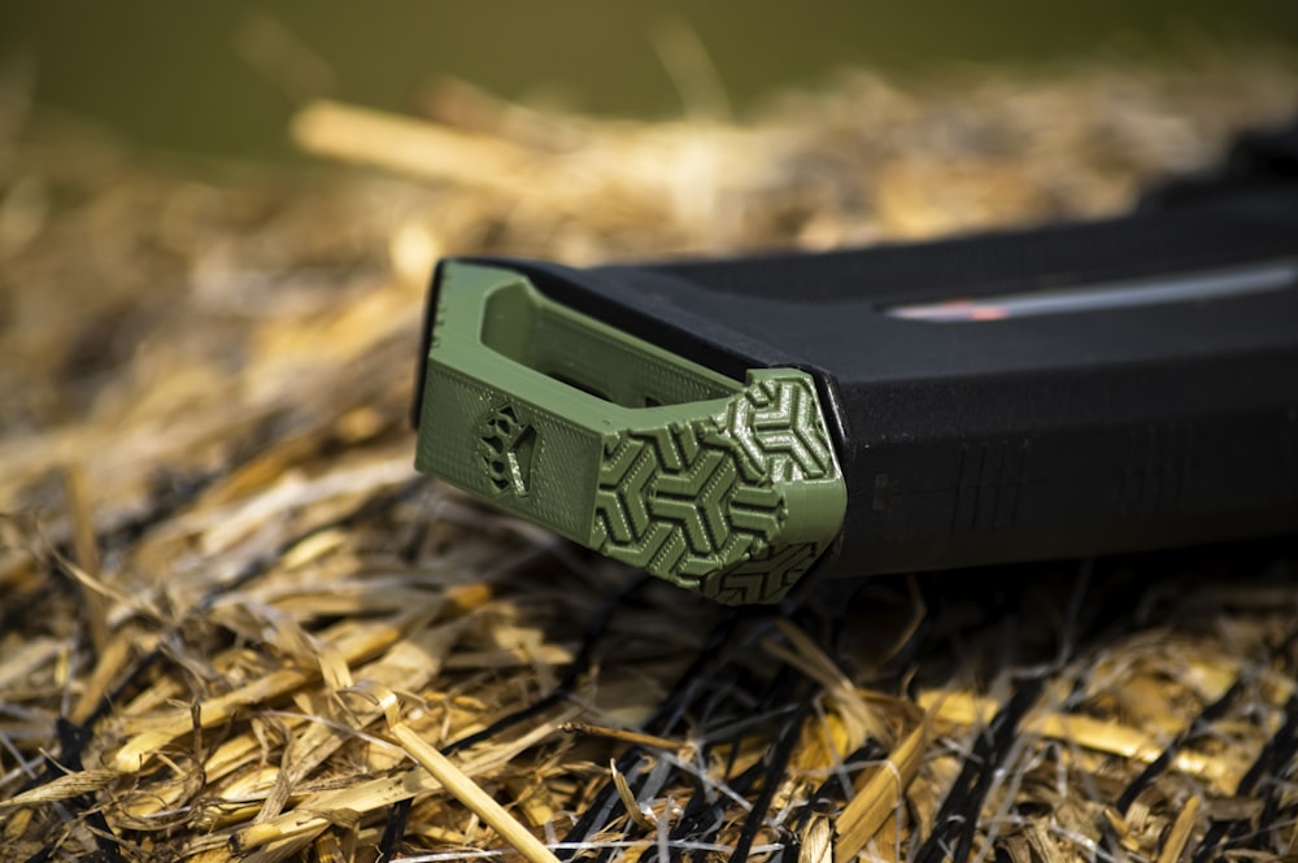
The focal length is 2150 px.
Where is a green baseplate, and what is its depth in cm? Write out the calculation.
Pixel: (626, 441)
Endpoints: (431, 352), (832, 535)
Size in the image = sqrt((832 - 431)^2 + (535 - 352)^2) = 441 px
Physical size: about 6.0 cm
Distance = focal length * physical size / size in the image = 2150 * 6.0 / 441 = 29.3 cm
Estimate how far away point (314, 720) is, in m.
0.319
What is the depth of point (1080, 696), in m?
0.343
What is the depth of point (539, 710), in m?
0.326
